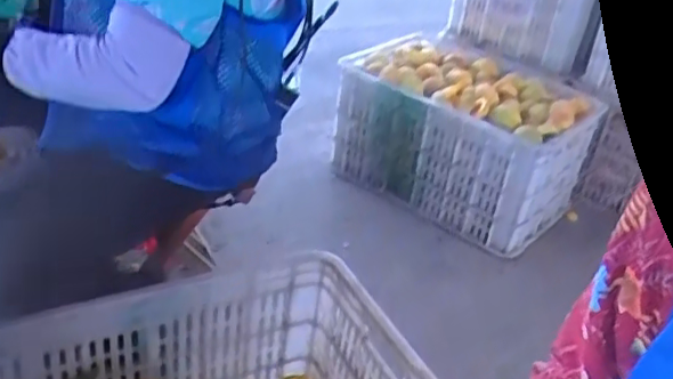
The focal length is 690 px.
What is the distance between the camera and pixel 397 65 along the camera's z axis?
1560 mm

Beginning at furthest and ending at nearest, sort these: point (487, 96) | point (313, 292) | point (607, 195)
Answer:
point (607, 195) > point (487, 96) > point (313, 292)

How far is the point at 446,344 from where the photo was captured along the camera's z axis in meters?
1.553

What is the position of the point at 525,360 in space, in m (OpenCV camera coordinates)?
(0.451, 0.407, 1.647)

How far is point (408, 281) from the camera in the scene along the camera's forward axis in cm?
154.4

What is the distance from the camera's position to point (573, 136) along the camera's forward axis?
137.9cm

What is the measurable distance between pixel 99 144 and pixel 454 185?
795 millimetres

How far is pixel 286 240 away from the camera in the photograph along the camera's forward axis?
1.625 m

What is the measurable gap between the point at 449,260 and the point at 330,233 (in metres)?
0.282

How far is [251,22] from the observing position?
89.6 centimetres

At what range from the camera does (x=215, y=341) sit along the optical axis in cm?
97.7

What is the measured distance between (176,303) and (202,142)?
9.66 inches

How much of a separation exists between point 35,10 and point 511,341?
121.9 cm

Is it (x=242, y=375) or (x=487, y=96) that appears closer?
(x=242, y=375)

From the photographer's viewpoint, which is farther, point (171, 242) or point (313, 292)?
point (171, 242)

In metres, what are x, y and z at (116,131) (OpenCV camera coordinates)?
(-0.308, -0.081, 0.966)

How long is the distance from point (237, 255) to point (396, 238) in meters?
0.373

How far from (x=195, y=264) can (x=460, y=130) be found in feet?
2.006

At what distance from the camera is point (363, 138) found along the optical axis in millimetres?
1630

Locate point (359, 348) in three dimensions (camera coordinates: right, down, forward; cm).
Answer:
(3.2, 21.8, 94.6)

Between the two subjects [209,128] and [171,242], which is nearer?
[209,128]

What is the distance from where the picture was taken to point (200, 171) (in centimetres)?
104.0

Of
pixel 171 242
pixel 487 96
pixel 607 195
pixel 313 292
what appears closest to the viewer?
pixel 313 292
